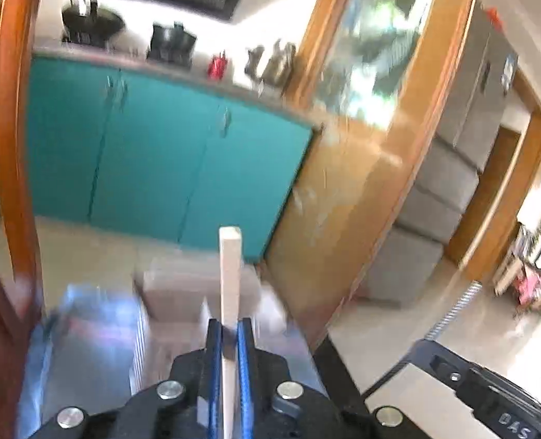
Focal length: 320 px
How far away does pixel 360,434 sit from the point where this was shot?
about 0.07 metres
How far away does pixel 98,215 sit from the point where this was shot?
about 1.26 metres
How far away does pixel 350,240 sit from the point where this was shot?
about 1.08 metres
